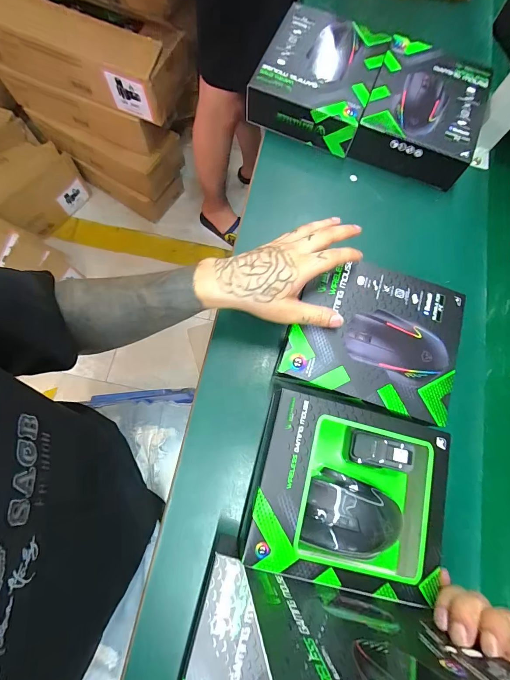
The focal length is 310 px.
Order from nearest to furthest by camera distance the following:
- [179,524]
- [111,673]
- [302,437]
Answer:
1. [302,437]
2. [179,524]
3. [111,673]

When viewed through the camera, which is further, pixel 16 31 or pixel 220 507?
pixel 16 31

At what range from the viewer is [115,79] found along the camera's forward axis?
2.564ft

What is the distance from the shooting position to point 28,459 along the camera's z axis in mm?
223

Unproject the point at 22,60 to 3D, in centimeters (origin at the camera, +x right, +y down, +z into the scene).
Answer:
(-61.5, -74.1, 83.5)

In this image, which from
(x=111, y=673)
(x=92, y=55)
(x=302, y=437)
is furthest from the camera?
(x=92, y=55)

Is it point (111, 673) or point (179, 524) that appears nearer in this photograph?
point (179, 524)

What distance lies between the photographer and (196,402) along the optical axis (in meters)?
0.361

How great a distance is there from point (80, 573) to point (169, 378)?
0.874 meters

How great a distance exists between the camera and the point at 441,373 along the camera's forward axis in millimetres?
328

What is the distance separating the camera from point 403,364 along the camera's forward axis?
33.0 centimetres

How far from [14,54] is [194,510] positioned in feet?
3.966

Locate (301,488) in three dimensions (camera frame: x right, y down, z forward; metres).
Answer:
(0.044, 0.138, 0.287)

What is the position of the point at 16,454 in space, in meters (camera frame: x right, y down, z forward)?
(-0.163, 0.078, 0.215)

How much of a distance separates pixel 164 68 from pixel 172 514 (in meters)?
0.990

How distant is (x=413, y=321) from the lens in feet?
1.123

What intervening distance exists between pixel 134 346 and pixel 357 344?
0.933m

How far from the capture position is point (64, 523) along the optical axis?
0.829 ft

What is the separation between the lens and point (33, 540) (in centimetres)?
21.9

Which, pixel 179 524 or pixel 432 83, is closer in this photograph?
pixel 179 524

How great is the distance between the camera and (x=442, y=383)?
0.325 m

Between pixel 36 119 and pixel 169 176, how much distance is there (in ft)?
1.400

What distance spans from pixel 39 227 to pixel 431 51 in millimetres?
1235
